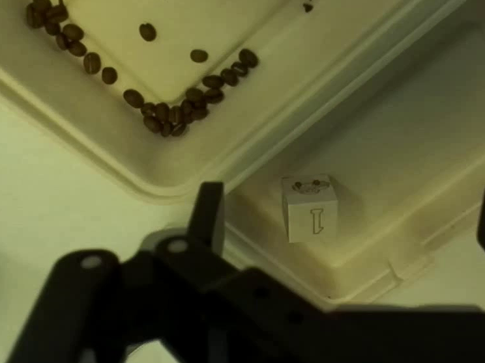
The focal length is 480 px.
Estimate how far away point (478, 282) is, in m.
0.37
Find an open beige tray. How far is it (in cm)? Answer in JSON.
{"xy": [426, 129], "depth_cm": 30.1}
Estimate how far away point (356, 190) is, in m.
0.32
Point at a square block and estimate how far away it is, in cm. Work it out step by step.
Pixel: (311, 211)
Edges: (307, 177), (313, 240)
Size in pixels = √((313 - 307)² + (240 - 177)²) = 63 px
Actual size ≈ 3.9 cm
Distance = focal length × actual size / size in pixels = 480 × 3.9 / 63 = 29.7 cm
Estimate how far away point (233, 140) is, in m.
0.26
